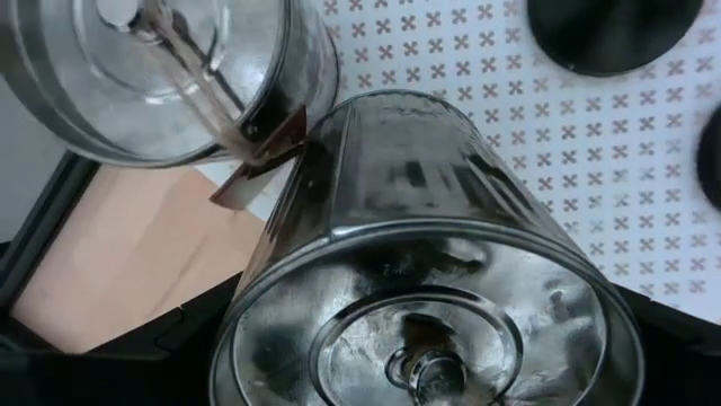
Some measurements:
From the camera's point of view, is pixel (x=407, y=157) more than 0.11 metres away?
Nope
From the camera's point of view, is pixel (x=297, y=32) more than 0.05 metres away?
Yep
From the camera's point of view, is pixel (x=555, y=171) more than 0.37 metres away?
Nope
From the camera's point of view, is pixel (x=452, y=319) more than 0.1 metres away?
Nope
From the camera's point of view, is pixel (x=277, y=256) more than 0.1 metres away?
Nope
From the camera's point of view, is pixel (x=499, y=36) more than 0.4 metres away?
Nope
